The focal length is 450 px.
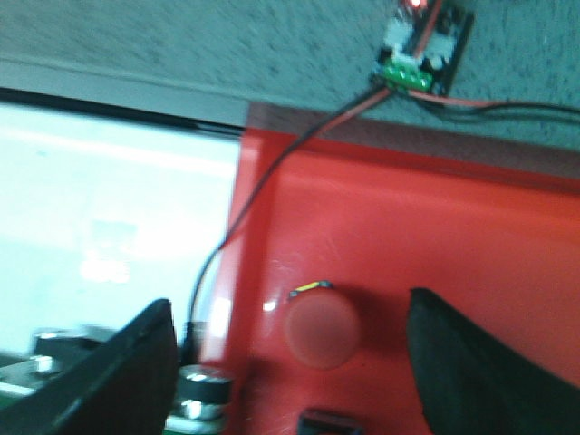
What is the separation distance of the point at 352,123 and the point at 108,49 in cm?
12.3

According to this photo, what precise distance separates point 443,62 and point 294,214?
5.28 inches

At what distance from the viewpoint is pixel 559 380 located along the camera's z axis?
7.4cm

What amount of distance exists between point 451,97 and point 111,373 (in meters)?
0.181

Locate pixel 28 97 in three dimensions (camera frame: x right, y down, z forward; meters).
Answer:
(-0.183, -0.077, 0.318)

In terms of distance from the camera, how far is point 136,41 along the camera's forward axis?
21.7 centimetres

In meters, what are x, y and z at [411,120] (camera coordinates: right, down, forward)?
(0.057, -0.039, 0.205)

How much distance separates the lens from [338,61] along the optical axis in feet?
0.694

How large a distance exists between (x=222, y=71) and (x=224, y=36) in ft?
0.057

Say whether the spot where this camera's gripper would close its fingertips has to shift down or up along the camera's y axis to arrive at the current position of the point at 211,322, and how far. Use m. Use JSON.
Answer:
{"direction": "down", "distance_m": 0.034}

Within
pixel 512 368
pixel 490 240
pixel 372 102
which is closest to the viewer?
pixel 512 368

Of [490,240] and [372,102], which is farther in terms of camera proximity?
[490,240]

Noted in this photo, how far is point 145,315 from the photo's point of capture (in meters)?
0.102

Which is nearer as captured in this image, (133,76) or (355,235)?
(133,76)

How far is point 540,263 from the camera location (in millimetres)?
281

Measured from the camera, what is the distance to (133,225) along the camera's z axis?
0.300 metres

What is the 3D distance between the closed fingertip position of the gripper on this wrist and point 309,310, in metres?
0.095

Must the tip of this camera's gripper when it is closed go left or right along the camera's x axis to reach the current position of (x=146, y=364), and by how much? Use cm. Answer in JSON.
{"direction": "left", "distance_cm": 3.2}

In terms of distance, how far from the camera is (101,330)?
289 mm

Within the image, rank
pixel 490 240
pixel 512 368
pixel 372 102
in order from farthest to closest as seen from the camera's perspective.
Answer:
pixel 490 240, pixel 372 102, pixel 512 368

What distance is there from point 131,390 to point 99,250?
233mm

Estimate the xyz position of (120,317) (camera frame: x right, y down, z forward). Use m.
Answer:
(-0.107, 0.071, 0.290)

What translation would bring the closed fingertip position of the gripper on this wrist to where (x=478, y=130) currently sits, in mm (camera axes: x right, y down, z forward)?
(84, -67, 87)

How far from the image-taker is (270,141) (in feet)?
0.904

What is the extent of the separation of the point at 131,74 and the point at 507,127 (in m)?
0.176

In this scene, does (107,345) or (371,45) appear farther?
(371,45)

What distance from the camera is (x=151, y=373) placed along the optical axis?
9.5 centimetres
